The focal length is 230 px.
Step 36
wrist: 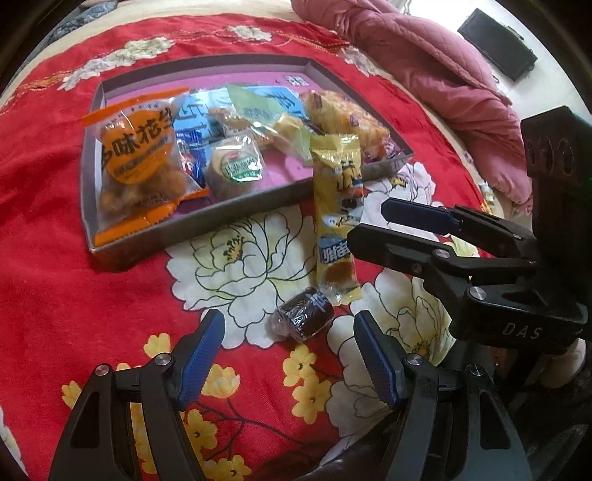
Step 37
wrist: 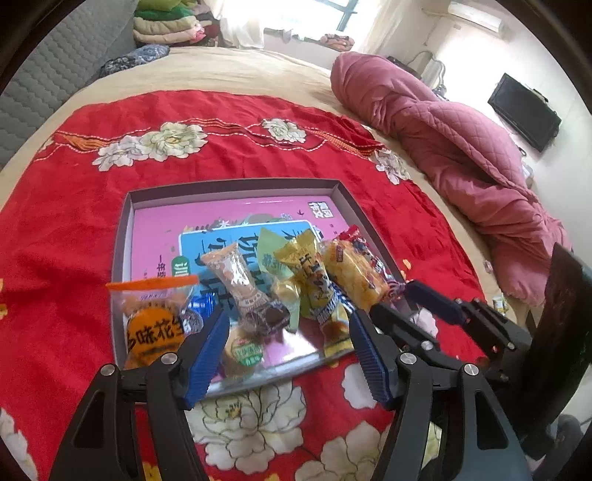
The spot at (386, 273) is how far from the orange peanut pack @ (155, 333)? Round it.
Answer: 9 in.
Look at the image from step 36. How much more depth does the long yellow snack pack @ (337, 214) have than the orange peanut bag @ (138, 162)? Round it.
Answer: 2 in.
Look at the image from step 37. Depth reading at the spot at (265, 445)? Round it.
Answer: 6 in.
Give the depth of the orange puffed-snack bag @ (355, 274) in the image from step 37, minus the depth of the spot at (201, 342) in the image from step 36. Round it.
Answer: 5 in.
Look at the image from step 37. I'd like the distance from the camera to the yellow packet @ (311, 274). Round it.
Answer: 8 in.
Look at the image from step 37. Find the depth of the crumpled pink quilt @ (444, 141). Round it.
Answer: 21 in.
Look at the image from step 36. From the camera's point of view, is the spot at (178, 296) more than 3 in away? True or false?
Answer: True.
